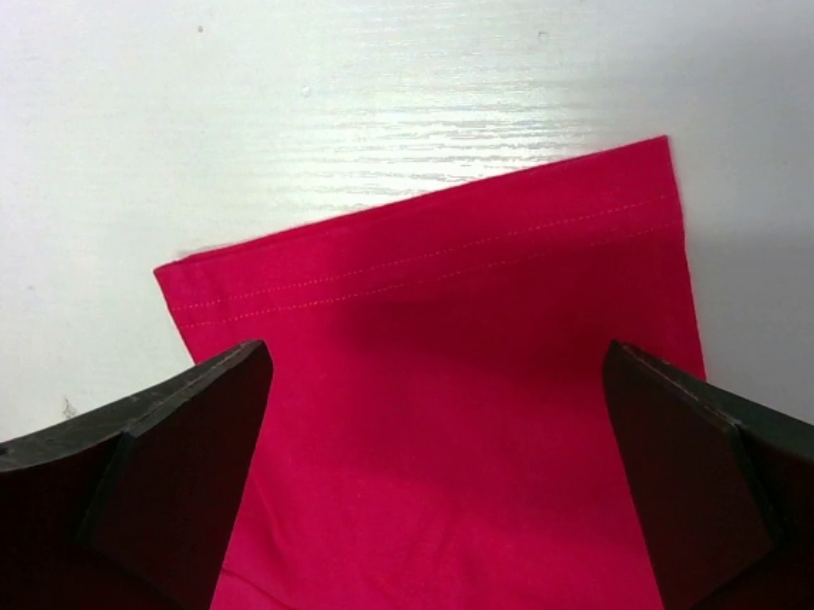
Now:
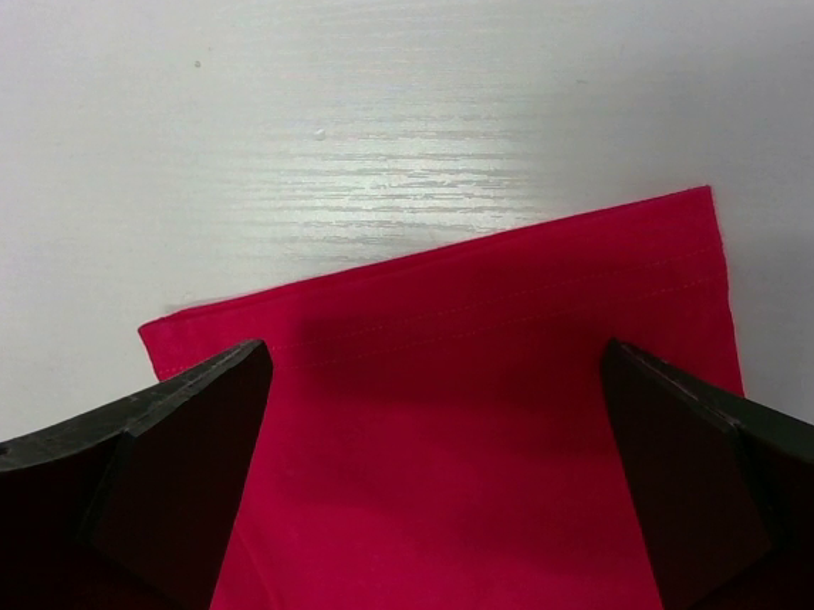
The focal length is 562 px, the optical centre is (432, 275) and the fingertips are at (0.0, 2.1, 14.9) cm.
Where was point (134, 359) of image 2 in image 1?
[152, 298]
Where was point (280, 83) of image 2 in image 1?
[272, 44]
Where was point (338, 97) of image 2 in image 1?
[322, 56]
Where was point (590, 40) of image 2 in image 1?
out of view
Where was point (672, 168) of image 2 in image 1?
[632, 119]
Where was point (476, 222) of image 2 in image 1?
[447, 171]
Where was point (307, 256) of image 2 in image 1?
[298, 205]
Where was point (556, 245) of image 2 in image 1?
[520, 192]
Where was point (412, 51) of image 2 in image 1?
[387, 10]
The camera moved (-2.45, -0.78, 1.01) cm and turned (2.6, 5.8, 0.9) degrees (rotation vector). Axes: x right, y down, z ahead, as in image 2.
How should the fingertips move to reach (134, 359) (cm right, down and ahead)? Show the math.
Same point in image 1: (152, 298)
Lens distortion: small
Without the rotation = (152, 298) rotated by (-2.6, -5.8, -0.9) degrees = (77, 331)
Shift in x = 77 − 134 = -57 px
Pixels from centre = 77 − 432 = -355 px
Depth = (focal length × move right − pixels from centre × move ahead) ÷ shift = (562 × (-2.45) − (-355) × 1.01) ÷ (-57) = (-1376.9 − (-358.55)) ÷ (-57) = -1018.35 ÷ (-57) = 17.9 cm
Right of the camera = (x − centre x) × depth ÷ focal length = (134 − 432) × 17.9 ÷ 562 = -9.5 cm
Down from the camera = (y − centre y) × depth ÷ focal length = (359 − 275) × 17.9 ÷ 562 = 2.7 cm
From the fingertips = (right, down, depth) − fingertips = (-9.5, 2.7, 17.9) − (0.0, 2.1, 14.9) = (-9.5, 0.6, 3.0) cm
Is that point where the fingertips would close? no
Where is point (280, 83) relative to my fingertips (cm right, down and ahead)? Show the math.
Same point in image 1: (272, 44)
Lens distortion: small
Without the rotation = (272, 44) rotated by (-2.6, -5.8, -0.9) degrees = (208, 69)
Shift in x = 208 − 280 = -72 px
Pixels from centre = 208 − 432 = -224 px
Depth = (focal length × move right − pixels from centre × move ahead) ÷ shift = (562 × (-2.45) − (-224) × 1.01) ÷ (-72) = (-1376.9 − (-226.24)) ÷ (-72) = -1150.66 ÷ (-72) = 16.0 cm
Right of the camera = (x − centre x) × depth ÷ focal length = (280 − 432) × 16.0 ÷ 562 = -4.3 cm
Down from the camera = (y − centre y) × depth ÷ focal length = (83 − 275) × 16.0 ÷ 562 = -5.5 cm
From the fingertips = (right, down, depth) − fingertips = (-4.3, -5.5, 16.0) − (0.0, 2.1, 14.9) = (-4.3, -7.6, 1.1) cm
Is that point where the fingertips would close? no
